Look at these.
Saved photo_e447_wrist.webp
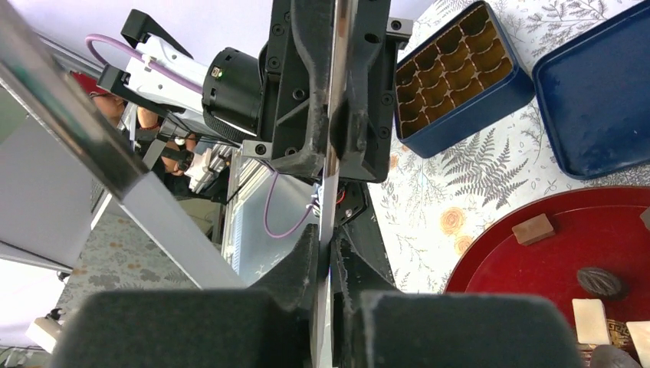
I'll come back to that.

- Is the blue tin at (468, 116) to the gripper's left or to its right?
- right
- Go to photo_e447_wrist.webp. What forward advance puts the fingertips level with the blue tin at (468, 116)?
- 27.8 centimetres
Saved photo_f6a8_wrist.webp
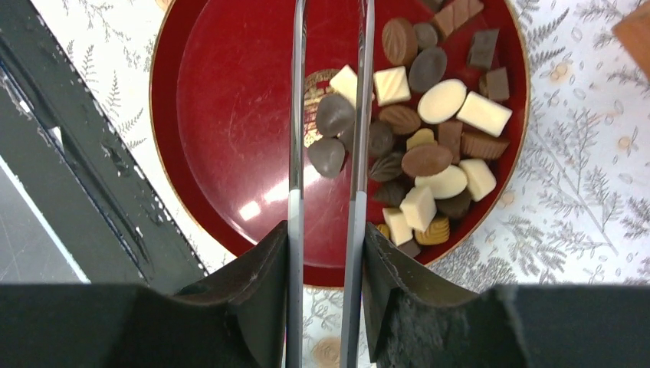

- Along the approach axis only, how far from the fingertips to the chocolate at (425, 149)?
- 9.8 centimetres
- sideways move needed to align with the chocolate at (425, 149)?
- 7.3 centimetres to the right
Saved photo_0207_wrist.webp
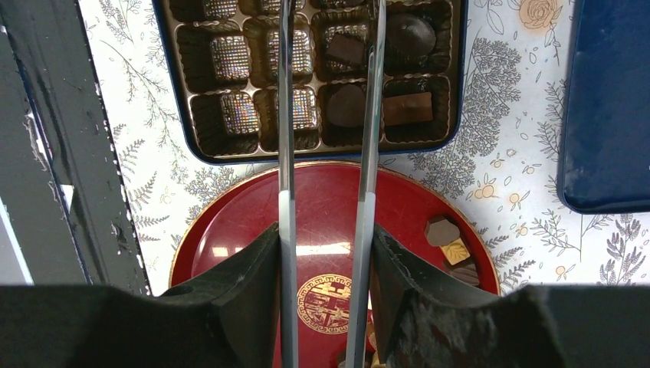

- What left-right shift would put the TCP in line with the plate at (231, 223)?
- 8.8 centimetres to the left
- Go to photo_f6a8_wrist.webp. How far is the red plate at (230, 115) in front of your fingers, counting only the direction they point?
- 15.7 centimetres
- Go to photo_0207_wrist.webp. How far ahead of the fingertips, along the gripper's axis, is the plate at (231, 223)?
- 8.7 centimetres
